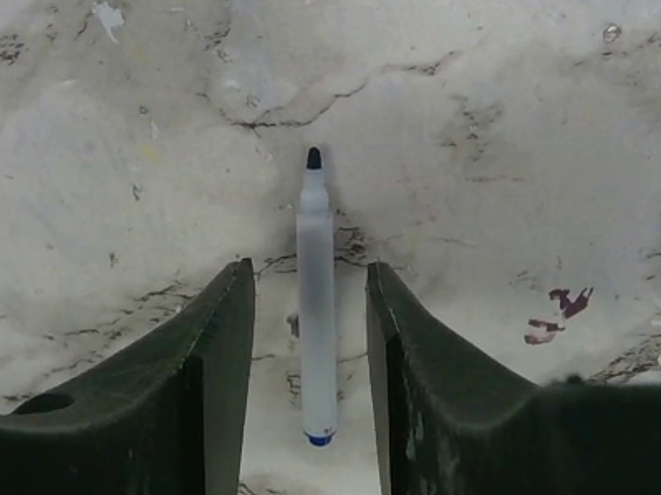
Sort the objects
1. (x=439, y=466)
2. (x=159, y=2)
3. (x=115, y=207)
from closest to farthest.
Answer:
(x=439, y=466)
(x=159, y=2)
(x=115, y=207)

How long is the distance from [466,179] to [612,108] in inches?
1.42

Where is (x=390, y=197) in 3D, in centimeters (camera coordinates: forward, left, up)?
(15.9, -1.5, 1.2)

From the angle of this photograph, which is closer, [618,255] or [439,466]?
[439,466]

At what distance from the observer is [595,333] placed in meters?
0.171

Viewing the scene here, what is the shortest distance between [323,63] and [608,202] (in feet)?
0.247

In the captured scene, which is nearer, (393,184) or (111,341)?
(393,184)

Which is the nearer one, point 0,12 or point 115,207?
point 0,12

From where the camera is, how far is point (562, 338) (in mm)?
173

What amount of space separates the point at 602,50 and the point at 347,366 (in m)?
0.105

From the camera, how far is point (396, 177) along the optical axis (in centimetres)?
15.6

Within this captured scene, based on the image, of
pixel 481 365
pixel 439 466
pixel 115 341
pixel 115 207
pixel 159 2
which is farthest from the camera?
pixel 115 341

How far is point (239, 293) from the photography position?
129 millimetres

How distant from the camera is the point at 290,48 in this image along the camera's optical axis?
0.472 ft

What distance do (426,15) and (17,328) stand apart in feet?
0.472

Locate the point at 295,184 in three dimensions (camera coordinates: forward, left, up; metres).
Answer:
(0.160, 0.009, 0.016)

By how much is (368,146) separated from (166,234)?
0.191ft

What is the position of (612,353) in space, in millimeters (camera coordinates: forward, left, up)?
(174, -75, -28)

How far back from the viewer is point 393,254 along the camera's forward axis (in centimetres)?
16.6

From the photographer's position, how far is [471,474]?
4.8 cm

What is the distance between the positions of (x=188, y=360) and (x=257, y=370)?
0.099 meters

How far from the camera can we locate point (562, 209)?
15.6cm

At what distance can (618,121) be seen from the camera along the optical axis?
0.144 m
